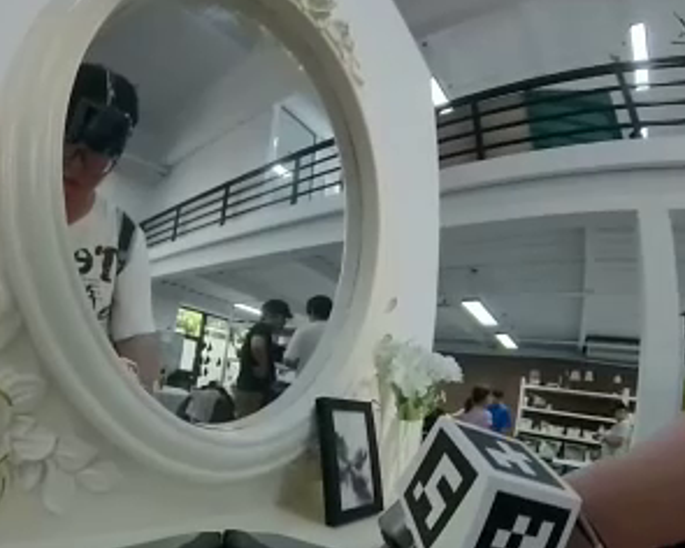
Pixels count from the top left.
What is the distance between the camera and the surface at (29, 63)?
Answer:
Roughly 19.1 centimetres.
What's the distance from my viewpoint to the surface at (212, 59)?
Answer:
Roughly 43.3 centimetres.
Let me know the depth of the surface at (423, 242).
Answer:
Roughly 87.8 centimetres.
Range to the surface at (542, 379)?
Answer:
Roughly 526.8 centimetres.
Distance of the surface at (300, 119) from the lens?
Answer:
Roughly 59.3 centimetres.
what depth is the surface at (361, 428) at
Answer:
Roughly 47.3 centimetres.
